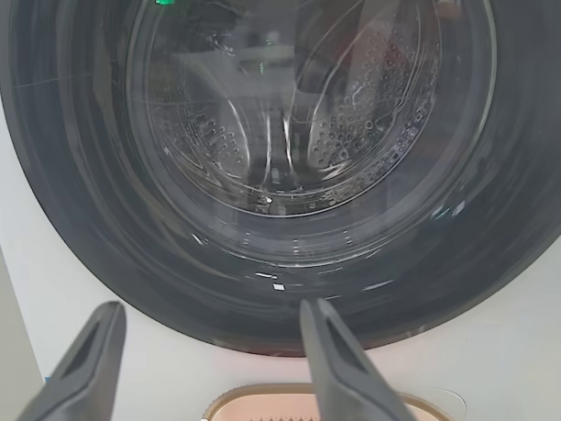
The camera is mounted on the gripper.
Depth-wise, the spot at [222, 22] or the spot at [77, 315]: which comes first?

spot at [222, 22]

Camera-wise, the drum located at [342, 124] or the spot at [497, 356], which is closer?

drum located at [342, 124]

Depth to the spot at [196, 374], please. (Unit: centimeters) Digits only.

48.9

